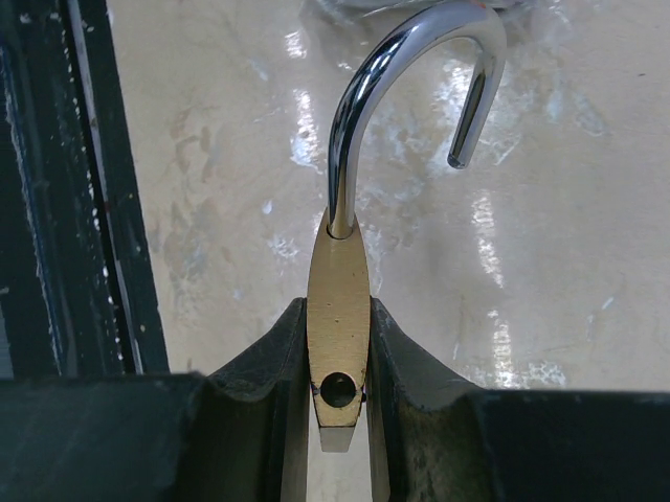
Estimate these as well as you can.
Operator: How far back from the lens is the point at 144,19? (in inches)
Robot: 12.5 in
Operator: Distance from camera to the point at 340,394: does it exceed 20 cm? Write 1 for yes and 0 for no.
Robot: 0
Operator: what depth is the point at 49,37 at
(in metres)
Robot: 0.334 m
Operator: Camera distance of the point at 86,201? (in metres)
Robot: 0.337 m
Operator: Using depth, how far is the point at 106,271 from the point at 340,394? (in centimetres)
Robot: 30.3 cm
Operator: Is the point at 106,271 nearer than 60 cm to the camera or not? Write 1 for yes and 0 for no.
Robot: 1
